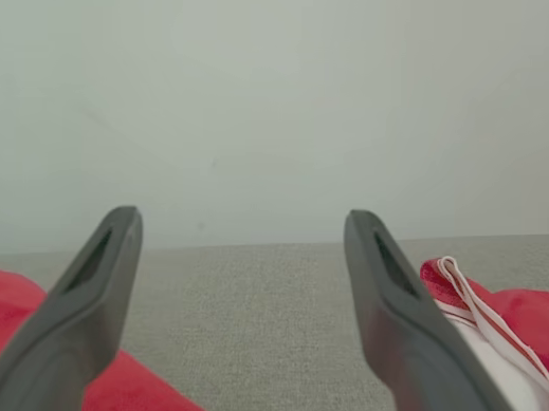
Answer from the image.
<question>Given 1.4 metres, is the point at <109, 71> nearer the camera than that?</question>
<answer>yes</answer>
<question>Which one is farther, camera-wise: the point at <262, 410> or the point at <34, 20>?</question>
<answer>the point at <34, 20></answer>
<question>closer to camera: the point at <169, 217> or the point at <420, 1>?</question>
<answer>the point at <420, 1></answer>
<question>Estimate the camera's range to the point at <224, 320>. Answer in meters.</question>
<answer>0.367 metres</answer>
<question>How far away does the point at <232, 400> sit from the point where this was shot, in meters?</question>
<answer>0.302 metres</answer>
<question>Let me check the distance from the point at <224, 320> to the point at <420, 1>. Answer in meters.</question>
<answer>0.451 metres</answer>
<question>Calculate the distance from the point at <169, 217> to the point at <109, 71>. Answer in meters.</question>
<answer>0.221 metres</answer>
